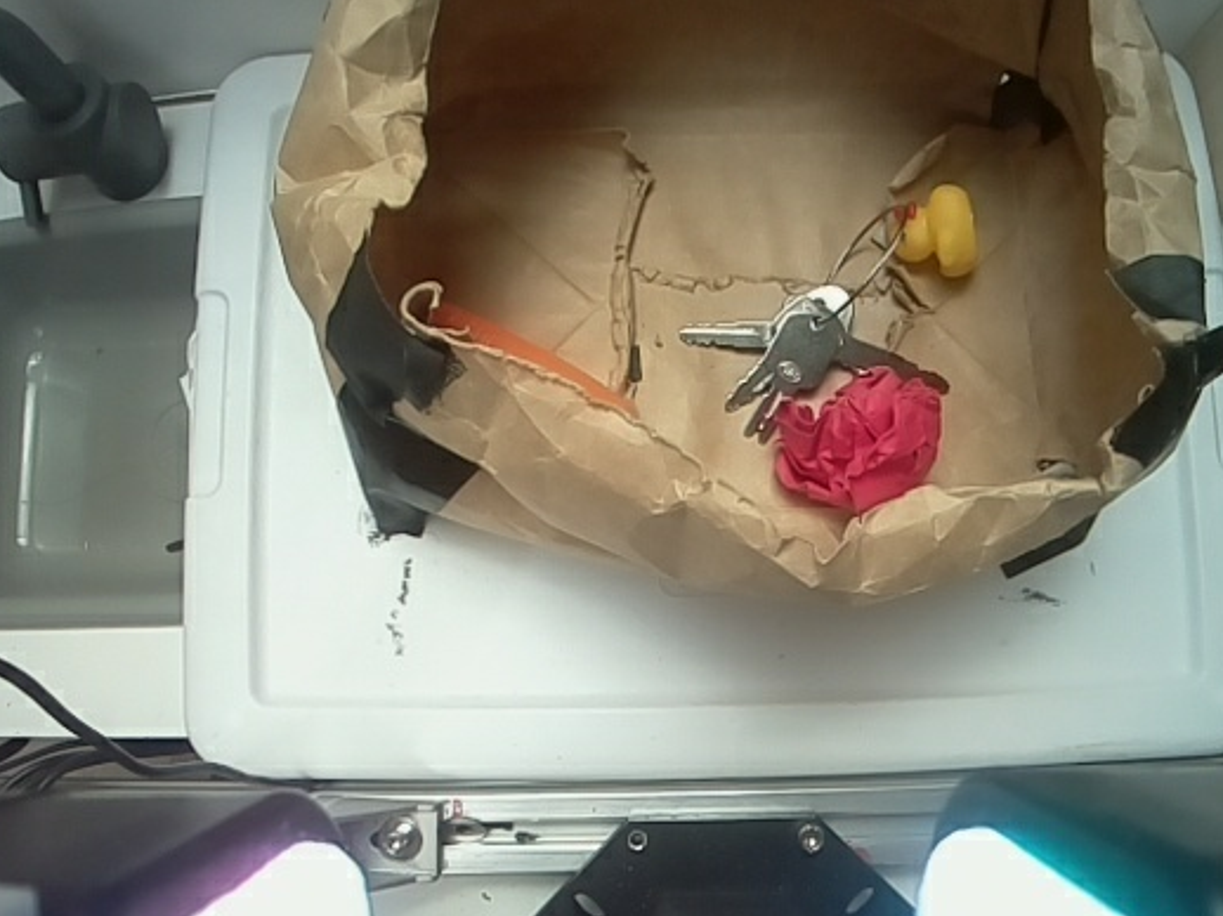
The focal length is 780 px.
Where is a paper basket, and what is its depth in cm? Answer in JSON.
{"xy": [579, 452], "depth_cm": 17.0}
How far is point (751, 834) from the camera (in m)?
0.267
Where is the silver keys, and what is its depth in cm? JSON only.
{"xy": [787, 348], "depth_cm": 28.6}
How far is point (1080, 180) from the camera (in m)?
0.268
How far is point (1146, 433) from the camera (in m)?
0.169
